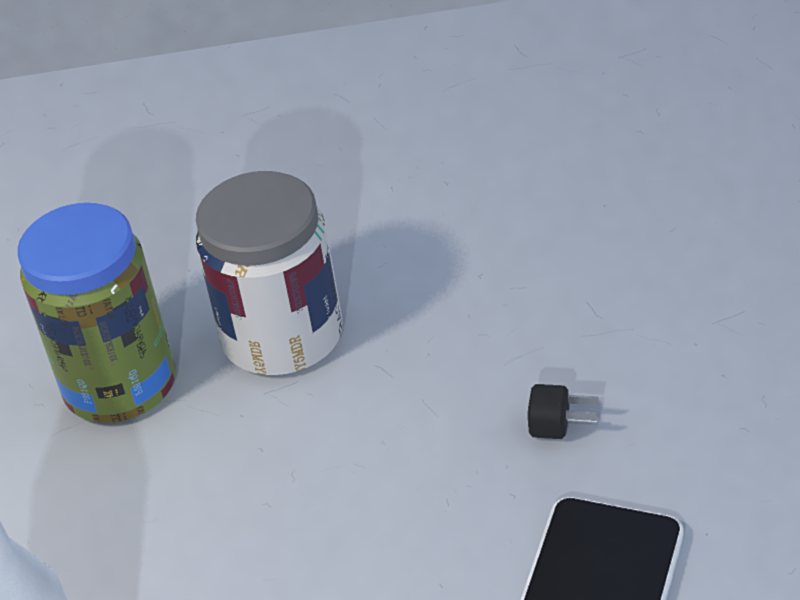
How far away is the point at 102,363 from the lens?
105.6 centimetres

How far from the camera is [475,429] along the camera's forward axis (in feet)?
3.494

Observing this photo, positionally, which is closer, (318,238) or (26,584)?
(26,584)

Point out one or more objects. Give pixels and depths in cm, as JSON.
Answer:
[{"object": "jar", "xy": [96, 312], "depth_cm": 102.7}]

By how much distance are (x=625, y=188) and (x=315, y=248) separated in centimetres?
26.2

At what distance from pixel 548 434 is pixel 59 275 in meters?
0.306

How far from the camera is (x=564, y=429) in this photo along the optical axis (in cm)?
104.2

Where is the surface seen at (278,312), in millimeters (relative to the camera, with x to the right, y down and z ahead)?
(-75, 8, 1070)

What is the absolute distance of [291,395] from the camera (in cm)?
110.2

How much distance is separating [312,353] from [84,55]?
199.5 centimetres

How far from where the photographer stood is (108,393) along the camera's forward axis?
1074mm

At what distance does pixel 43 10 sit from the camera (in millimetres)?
3097

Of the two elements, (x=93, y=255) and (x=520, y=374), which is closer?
(x=93, y=255)

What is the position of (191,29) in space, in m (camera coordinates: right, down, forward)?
(-0.362, -0.470, 3.007)

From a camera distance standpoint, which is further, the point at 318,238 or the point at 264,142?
the point at 264,142

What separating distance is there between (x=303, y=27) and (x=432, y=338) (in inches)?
75.78

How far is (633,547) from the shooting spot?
0.979 metres

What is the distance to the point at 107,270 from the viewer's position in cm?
101.7
